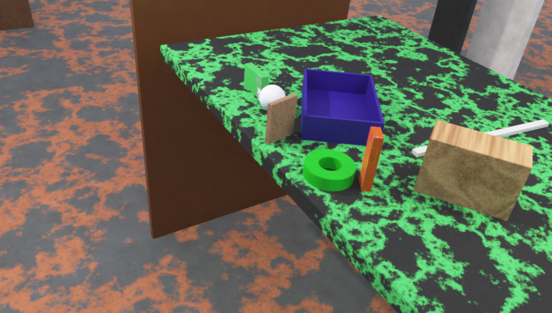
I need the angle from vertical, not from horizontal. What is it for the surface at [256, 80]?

0°

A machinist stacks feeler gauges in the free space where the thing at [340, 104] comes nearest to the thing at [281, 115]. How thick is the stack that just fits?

12 mm

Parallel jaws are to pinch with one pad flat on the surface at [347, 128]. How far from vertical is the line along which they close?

90°

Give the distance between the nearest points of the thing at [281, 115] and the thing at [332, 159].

68 mm

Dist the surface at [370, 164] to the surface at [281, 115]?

157 mm

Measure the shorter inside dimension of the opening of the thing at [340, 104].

109 mm

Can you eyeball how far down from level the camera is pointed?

35°

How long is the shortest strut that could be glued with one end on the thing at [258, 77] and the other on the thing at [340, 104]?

59 mm

